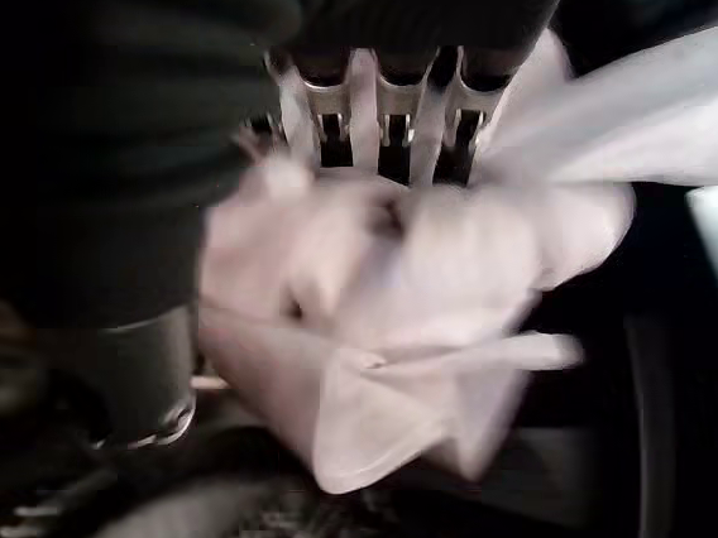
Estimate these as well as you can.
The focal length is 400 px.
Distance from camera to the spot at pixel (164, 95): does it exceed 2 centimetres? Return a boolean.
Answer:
True
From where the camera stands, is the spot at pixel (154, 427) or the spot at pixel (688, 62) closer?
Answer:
The spot at pixel (154, 427)
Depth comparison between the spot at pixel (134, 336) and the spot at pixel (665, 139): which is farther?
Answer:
The spot at pixel (665, 139)
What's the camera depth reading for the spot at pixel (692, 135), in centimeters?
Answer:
12.6 centimetres
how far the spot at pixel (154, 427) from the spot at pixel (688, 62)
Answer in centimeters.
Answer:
17.7 centimetres
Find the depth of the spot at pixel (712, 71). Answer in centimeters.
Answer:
12.5 centimetres
